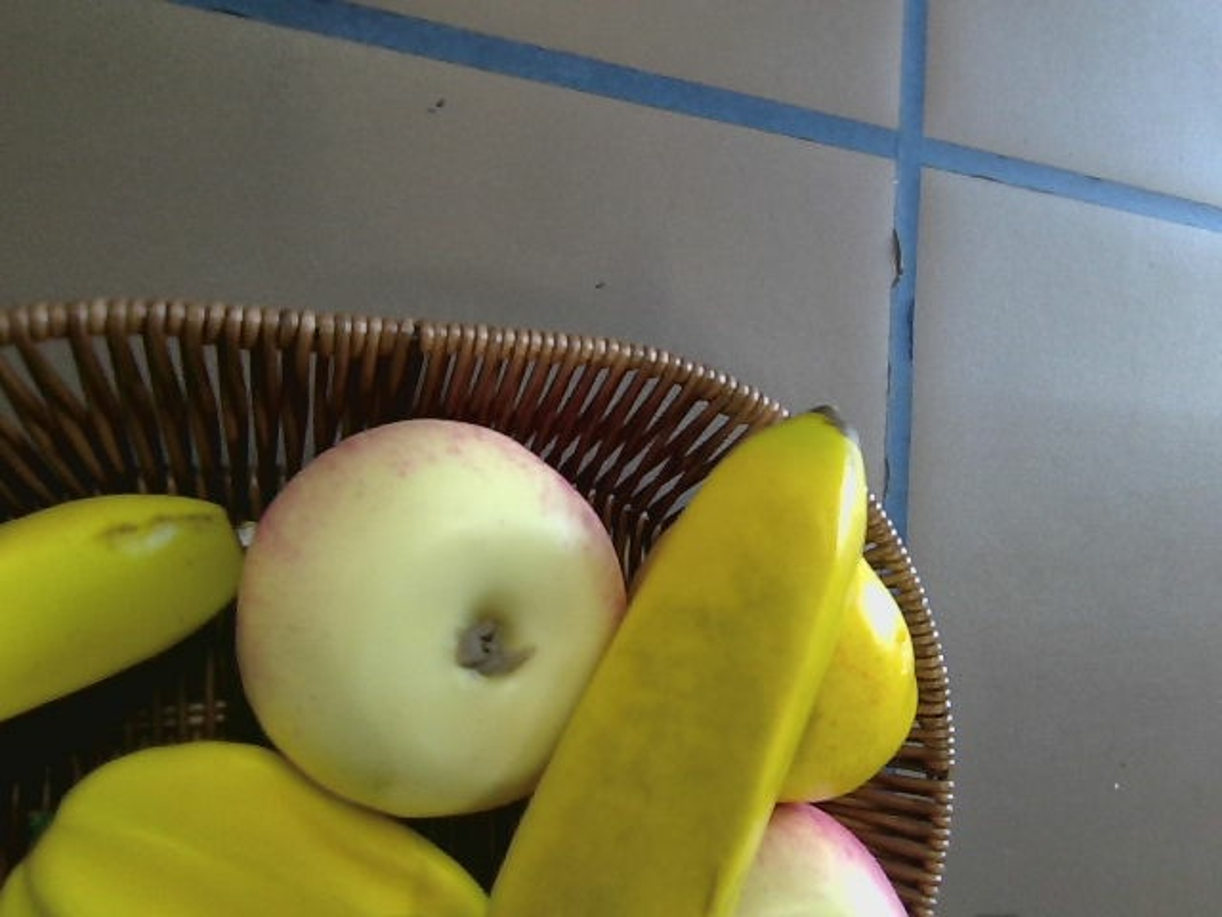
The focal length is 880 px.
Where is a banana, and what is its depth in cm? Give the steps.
Position in the image: (107, 577)
Endpoints: (67, 503), (133, 664)
Size in pixels = √((133 − 67)² + (664 − 503)²) = 174 px
True size ≈ 3.4 cm
Distance = focal length × true size ÷ size in pixels = 880 × 3.4 ÷ 174 = 17.2 cm
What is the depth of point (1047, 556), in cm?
32.4
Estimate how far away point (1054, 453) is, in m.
0.33
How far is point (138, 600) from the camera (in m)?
0.17
